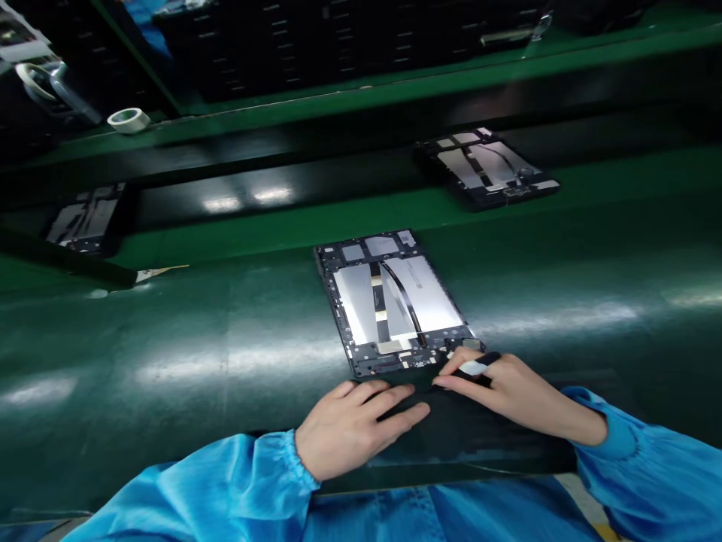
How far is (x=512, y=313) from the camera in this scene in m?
0.34

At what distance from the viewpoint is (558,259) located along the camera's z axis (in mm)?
368

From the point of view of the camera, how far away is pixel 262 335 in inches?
12.78

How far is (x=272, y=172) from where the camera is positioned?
25.57 inches

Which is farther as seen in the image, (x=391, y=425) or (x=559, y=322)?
(x=559, y=322)

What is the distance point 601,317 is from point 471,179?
326 mm

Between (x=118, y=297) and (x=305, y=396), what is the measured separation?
14.79 inches

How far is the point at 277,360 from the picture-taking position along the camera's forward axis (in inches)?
12.02

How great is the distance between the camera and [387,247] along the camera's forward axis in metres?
0.36

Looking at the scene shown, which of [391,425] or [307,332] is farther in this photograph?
[307,332]

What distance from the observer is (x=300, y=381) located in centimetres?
29.3

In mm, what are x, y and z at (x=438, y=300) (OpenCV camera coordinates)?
(99, 51, 320)

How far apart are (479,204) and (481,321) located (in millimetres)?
253

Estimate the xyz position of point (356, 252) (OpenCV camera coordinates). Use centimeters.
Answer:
(-0.8, -3.7, 36.0)

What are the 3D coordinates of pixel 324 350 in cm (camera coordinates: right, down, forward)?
(-5.0, 14.1, 31.4)

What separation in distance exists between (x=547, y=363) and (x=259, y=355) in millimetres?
356

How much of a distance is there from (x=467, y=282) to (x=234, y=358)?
0.35m

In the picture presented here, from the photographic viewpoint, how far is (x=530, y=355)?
30.8 centimetres

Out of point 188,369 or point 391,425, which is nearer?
point 391,425

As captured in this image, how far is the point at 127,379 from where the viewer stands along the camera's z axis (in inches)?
11.80

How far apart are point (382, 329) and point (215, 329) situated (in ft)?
0.79
